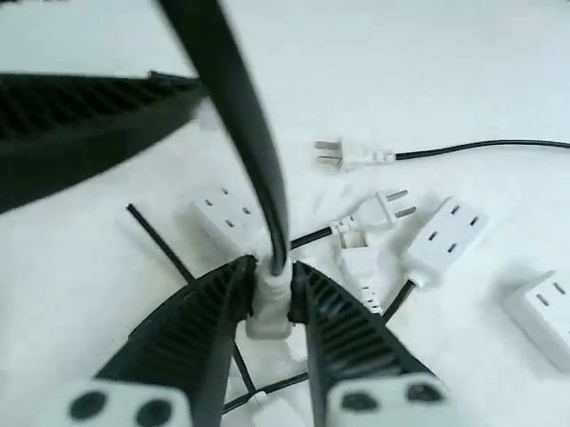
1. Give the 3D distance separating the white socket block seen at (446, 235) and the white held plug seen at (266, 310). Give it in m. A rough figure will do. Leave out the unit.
0.15
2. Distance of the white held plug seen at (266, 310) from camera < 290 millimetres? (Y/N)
Y
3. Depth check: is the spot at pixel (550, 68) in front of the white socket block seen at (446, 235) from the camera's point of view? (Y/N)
N
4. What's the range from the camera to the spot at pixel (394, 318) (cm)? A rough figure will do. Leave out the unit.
22
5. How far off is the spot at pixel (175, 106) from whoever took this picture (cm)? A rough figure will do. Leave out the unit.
13
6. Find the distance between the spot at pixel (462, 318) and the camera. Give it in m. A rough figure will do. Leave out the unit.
0.22
